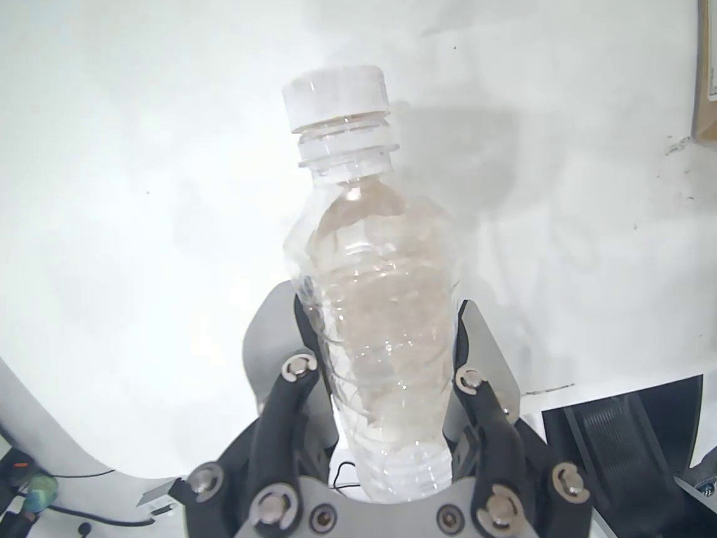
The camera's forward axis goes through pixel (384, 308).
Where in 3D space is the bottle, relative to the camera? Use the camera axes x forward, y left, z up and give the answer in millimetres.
(89, 5, 16)

